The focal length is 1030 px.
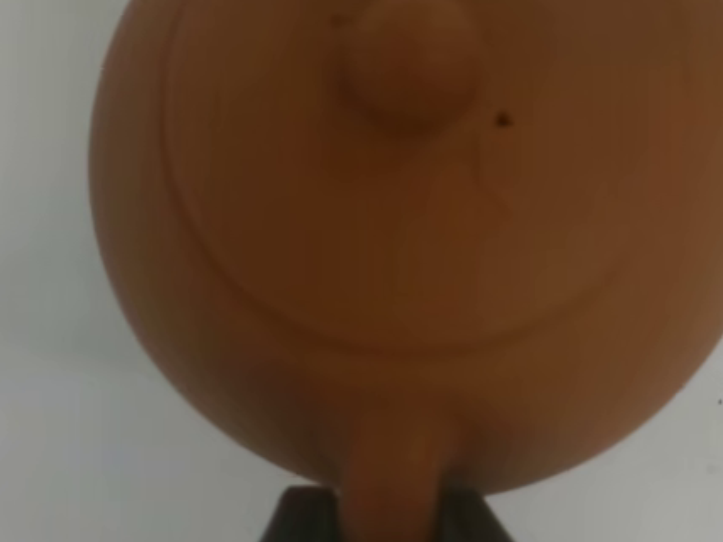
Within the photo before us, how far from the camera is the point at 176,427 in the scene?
0.725ft

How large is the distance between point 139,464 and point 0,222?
0.060 meters

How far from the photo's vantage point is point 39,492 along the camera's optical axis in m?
0.229

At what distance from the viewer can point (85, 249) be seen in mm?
215

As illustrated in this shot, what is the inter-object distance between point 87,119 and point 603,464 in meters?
0.126

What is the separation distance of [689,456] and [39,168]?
0.143 meters

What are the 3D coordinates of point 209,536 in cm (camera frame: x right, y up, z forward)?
(-3.3, -5.8, 22.7)

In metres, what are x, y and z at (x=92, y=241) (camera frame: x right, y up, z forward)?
(-0.056, 0.006, 0.214)

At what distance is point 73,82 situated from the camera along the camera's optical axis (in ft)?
0.682

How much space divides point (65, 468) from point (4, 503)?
17 mm

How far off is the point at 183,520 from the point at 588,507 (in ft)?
0.283

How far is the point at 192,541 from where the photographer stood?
227 millimetres

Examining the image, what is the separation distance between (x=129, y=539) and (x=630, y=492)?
0.108 meters

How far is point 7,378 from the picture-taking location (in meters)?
0.223

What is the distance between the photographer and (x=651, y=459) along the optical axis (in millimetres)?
207

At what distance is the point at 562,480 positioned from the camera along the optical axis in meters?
0.211

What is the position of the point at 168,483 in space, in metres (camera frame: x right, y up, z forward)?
(-0.042, -0.046, 0.225)

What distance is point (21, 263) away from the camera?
0.713 feet
